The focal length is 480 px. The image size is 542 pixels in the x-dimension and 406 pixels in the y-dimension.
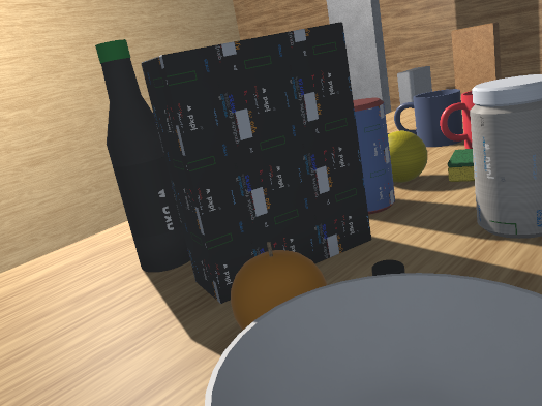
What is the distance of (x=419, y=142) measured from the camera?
0.603 metres

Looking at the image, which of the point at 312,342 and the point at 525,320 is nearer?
the point at 525,320

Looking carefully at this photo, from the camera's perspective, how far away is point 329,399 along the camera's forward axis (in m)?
0.262

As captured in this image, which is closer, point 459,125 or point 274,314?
point 274,314

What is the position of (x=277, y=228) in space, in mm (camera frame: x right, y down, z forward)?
(6, 23, 415)

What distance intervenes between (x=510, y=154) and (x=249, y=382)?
285mm

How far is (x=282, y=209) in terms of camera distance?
414 millimetres

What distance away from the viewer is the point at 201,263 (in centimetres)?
41.4

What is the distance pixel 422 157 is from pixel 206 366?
400mm

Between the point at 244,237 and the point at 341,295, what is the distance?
0.415 ft

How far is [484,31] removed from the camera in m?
2.084

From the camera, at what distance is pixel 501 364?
252mm

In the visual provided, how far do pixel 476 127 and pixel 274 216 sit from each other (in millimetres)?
187

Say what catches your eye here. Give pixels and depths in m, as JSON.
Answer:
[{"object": "box", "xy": [261, 150], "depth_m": 0.394}, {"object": "bottle", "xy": [141, 165], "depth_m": 0.458}, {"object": "mug", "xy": [431, 117], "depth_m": 0.768}, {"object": "ball", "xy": [407, 155], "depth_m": 0.594}]

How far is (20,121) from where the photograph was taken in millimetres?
2518

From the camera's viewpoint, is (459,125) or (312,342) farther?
(459,125)

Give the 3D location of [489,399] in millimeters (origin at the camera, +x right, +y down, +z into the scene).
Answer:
(109, 98, 244)

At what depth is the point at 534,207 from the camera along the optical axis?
0.402 meters
